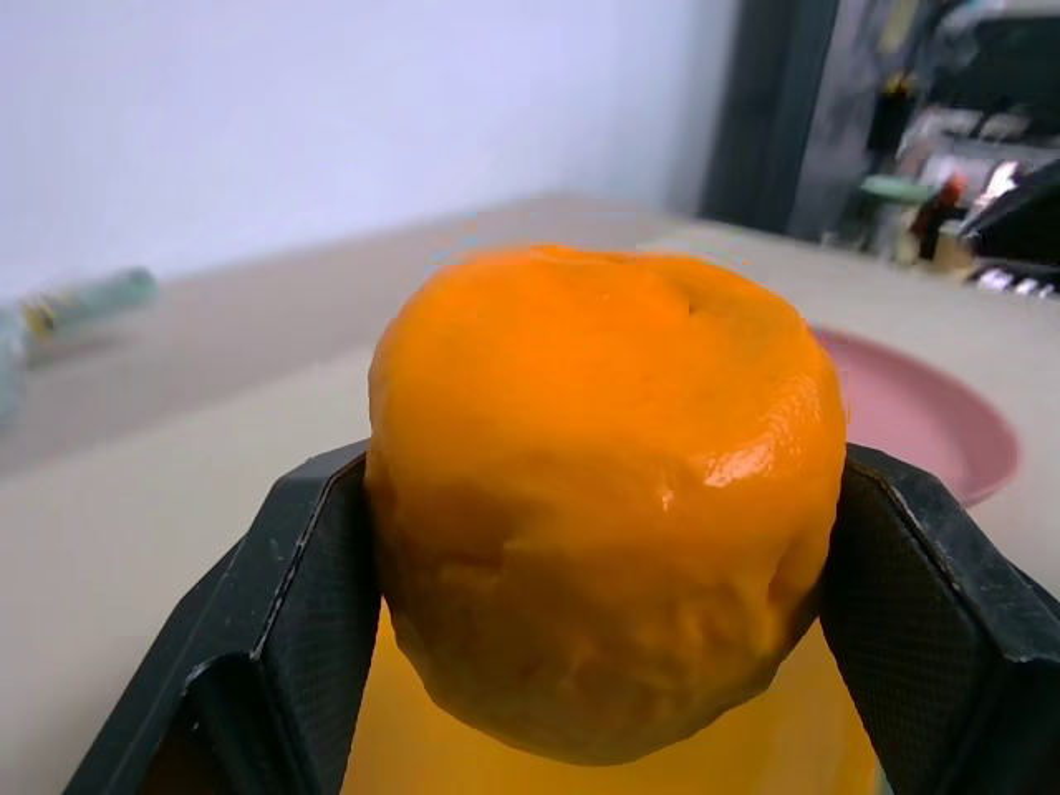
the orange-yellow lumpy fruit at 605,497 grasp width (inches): 2.1
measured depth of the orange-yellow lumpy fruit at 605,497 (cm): 6.2
